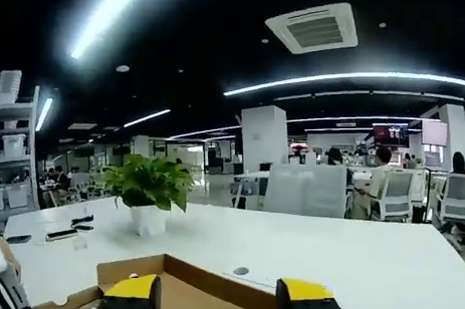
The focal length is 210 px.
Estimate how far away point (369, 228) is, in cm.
68.2
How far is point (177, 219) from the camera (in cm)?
105.3
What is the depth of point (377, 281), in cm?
35.1
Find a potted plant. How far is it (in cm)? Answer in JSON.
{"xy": [149, 184], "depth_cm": 75.2}
